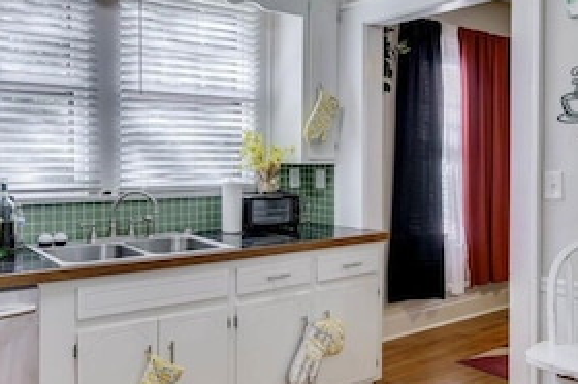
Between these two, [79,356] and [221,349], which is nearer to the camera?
[79,356]

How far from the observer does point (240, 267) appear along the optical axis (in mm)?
2698

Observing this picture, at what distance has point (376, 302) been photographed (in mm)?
3333

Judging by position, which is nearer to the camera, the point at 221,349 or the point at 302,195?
the point at 221,349

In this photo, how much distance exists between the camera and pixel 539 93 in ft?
8.86

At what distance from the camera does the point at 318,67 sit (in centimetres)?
358

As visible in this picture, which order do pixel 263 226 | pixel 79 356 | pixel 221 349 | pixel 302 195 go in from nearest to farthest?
pixel 79 356 → pixel 221 349 → pixel 263 226 → pixel 302 195

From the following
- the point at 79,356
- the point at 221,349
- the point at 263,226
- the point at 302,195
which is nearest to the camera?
the point at 79,356

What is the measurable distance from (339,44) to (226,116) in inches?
34.4

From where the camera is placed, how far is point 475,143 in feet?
15.8

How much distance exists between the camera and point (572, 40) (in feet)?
8.57

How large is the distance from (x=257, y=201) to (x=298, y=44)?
1021 millimetres

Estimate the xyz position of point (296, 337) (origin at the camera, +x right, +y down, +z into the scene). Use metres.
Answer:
(0.02, 0.71, 2.95)

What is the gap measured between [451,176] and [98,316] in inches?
125

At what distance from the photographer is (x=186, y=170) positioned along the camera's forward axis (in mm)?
3269

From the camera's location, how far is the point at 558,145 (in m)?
2.67

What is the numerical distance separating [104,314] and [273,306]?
2.84 ft

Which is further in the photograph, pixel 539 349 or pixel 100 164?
pixel 100 164

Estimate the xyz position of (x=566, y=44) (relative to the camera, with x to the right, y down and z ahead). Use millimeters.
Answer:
(1164, -635, 2633)

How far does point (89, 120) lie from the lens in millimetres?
2872

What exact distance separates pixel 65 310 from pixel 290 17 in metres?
2.19

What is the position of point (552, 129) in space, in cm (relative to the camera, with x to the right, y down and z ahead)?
(112, -28, 269)

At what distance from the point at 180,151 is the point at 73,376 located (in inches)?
55.3
